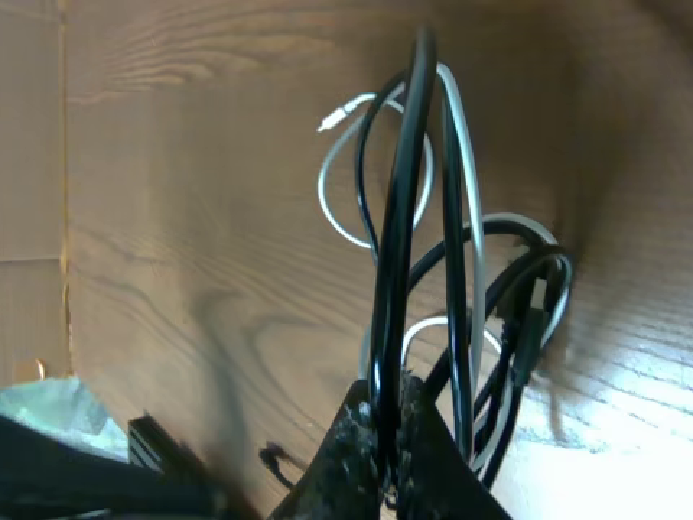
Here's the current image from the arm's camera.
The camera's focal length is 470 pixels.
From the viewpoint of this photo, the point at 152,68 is 20 inches away.
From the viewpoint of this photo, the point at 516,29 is 8 inches away.
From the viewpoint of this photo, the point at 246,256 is 15 inches away.
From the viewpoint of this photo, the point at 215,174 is 16 inches away.
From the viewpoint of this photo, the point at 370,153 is 11 inches away.
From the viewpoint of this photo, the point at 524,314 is 8 inches away.
